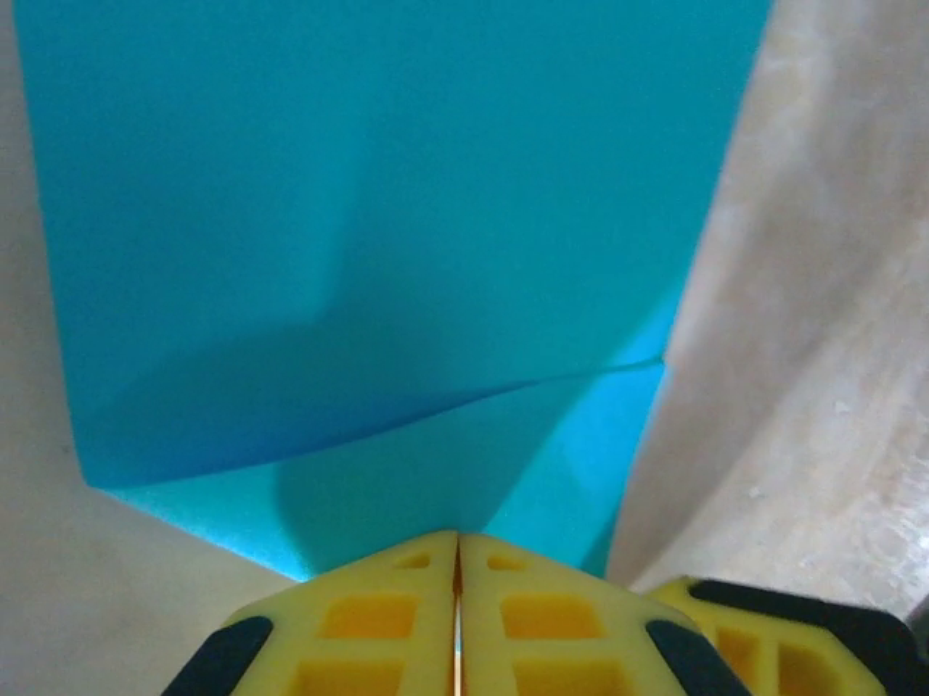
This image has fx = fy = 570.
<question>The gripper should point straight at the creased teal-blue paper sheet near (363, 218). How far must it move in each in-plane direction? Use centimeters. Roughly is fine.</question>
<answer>Left by 1 centimetre / up by 6 centimetres.</answer>
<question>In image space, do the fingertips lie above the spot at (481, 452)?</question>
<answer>No.</answer>
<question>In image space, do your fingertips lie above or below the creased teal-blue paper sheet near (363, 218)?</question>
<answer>In the shot, the fingertips are below the creased teal-blue paper sheet near (363, 218).</answer>
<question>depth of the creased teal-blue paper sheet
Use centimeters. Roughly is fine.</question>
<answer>7 centimetres.</answer>
